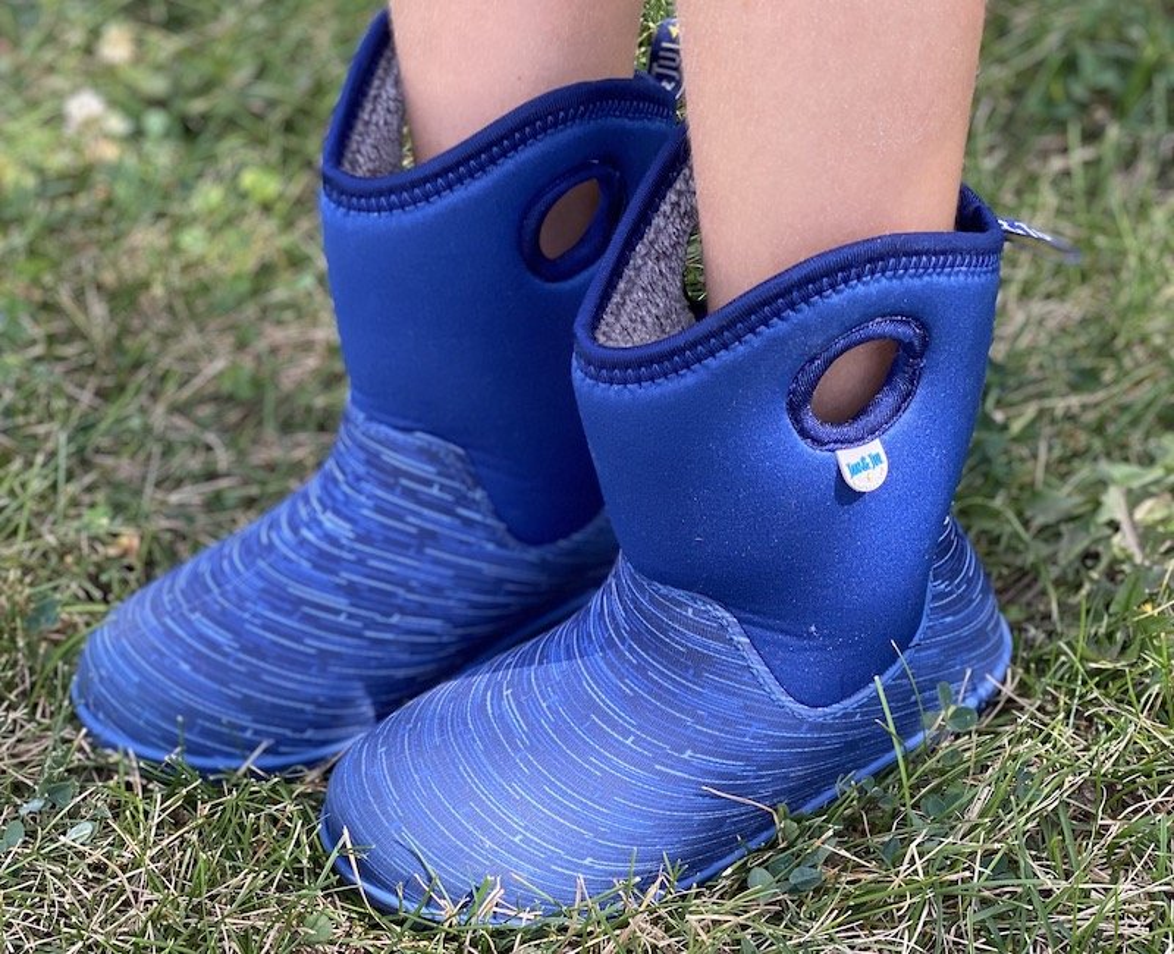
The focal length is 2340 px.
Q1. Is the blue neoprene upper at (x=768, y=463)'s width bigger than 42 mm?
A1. Yes.

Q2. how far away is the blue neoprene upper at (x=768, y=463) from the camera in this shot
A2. The camera is 565 mm from the blue neoprene upper at (x=768, y=463).

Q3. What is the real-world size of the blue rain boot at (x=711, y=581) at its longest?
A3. I'd say 223 mm.

